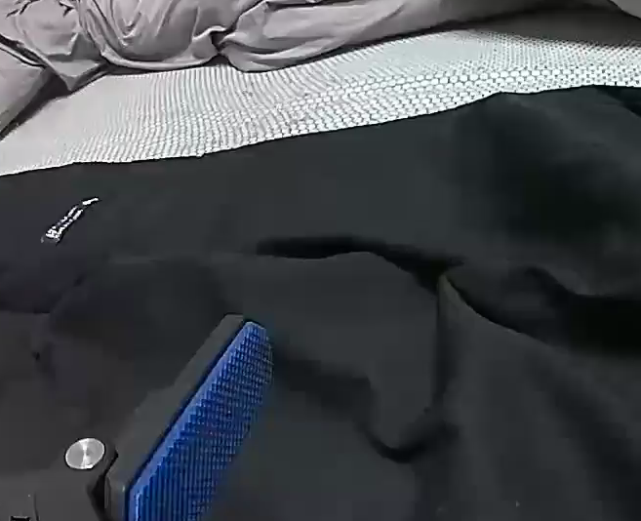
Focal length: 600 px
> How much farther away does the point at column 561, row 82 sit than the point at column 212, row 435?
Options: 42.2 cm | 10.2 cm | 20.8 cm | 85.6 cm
42.2 cm
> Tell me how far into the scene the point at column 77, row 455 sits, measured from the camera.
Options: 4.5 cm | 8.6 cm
8.6 cm
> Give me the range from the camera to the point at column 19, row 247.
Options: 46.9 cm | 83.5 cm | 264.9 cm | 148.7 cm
46.9 cm
